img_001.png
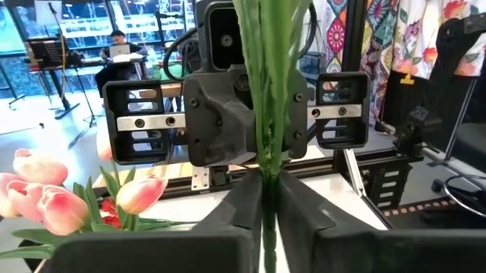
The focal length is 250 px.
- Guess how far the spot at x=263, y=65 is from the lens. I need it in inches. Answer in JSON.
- {"estimate_in": 3.7}
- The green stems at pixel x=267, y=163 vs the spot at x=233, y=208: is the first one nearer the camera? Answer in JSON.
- {"estimate": false}
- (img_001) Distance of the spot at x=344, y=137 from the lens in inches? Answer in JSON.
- {"estimate_in": 7.3}
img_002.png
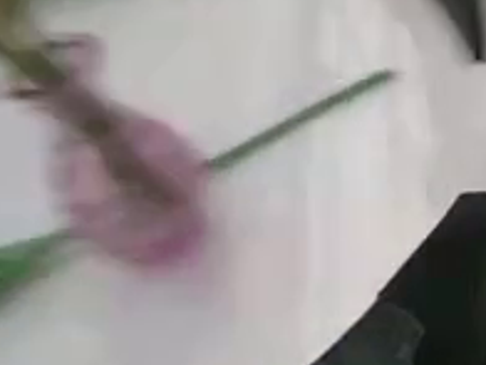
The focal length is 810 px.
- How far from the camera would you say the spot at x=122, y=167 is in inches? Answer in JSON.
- {"estimate_in": 13.8}
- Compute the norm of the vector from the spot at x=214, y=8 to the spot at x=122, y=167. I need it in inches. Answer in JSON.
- {"estimate_in": 7.5}
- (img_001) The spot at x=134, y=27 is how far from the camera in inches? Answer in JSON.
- {"estimate_in": 146.3}
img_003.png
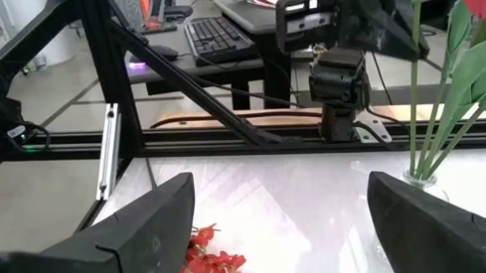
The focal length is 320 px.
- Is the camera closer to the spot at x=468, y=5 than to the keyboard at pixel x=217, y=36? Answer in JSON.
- {"estimate": true}
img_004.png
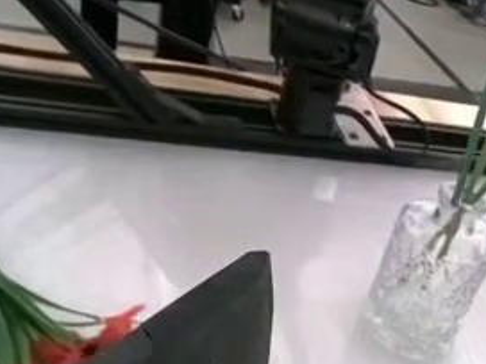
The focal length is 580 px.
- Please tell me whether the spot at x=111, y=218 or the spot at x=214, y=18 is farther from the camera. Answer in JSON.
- {"estimate": "spot at x=214, y=18"}
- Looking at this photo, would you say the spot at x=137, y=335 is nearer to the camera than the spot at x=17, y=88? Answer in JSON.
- {"estimate": true}
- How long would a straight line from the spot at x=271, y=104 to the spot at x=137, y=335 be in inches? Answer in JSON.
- {"estimate_in": 19.8}
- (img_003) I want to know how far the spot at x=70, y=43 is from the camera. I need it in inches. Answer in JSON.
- {"estimate_in": 164.0}
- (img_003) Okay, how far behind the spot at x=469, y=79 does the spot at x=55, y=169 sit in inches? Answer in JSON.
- {"estimate_in": 72.3}
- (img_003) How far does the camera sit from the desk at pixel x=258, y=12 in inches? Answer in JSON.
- {"estimate_in": 36.7}
